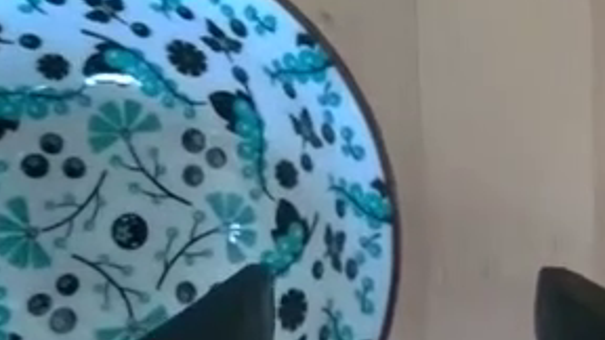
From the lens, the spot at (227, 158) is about 0.168 m away.
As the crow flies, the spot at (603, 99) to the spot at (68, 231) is 0.148 m.
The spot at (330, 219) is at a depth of 0.145 m.
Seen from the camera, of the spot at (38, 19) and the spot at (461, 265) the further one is the spot at (461, 265).
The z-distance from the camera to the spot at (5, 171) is 0.165 m.
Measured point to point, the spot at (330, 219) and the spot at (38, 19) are 0.074 m apart.
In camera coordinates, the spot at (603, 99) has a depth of 0.186 m.
